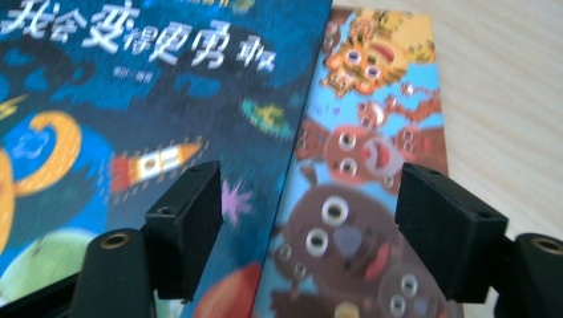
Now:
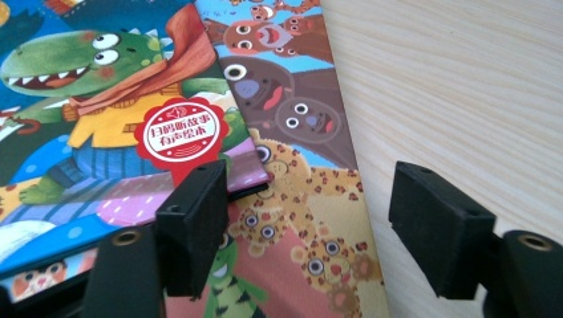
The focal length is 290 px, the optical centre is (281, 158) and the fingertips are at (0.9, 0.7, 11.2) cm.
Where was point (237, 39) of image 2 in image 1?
[339, 155]
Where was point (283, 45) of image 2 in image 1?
[393, 174]
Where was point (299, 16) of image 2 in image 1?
[415, 127]
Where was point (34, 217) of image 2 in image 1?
out of view
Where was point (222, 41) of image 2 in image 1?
[322, 156]
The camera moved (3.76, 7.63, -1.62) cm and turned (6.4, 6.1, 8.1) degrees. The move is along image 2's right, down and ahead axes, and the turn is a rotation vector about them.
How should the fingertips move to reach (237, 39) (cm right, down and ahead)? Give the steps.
Same point in image 1: (339, 155)
Lens distortion: small
With the camera's turn undone = (339, 155) rotated by (-6.4, -6.1, -8.1) degrees = (309, 181)
Shift in y = 181 - 39 = 142 px
Pixels from centre = 181 - 158 = 23 px
Depth = (focal length * move down - pixels from centre * move ahead) / shift = (290 * 7.63 - 23 * (-1.62)) / 142 = (2212.7 - (-37.26)) / 142 = 2249.96 / 142 = 15.8 cm
Right of the camera = (x - centre x) * depth / focal length = (237 - 281) * 15.8 / 290 = -2.4 cm
Down from the camera = (y - centre y) * depth / focal length = (39 - 158) * 15.8 / 290 = -6.5 cm
Offset = (right, down, depth) - fingertips = (-2.4, -6.5, 15.8) - (0.9, 0.7, 11.2) = (-3.3, -7.2, 4.6) cm
Between the fingers? no
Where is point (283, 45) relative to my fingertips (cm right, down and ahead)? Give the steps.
Same point in image 1: (393, 174)
Lens distortion: small
With the camera's turn undone = (393, 174) rotated by (-6.4, -6.1, -8.1) degrees = (363, 192)
Shift in y = 192 - 45 = 147 px
Pixels from centre = 192 - 158 = 34 px
Depth = (focal length * move down - pixels from centre * move ahead) / shift = (290 * 7.63 - 34 * (-1.62)) / 147 = (2212.7 - (-55.08)) / 147 = 2267.78 / 147 = 15.4 cm
Right of the camera = (x - centre x) * depth / focal length = (283 - 281) * 15.4 / 290 = 0.1 cm
Down from the camera = (y - centre y) * depth / focal length = (45 - 158) * 15.4 / 290 = -6.0 cm
Offset = (right, down, depth) - fingertips = (0.1, -6.0, 15.4) - (0.9, 0.7, 11.2) = (-0.8, -6.7, 4.2) cm
Between the fingers? no
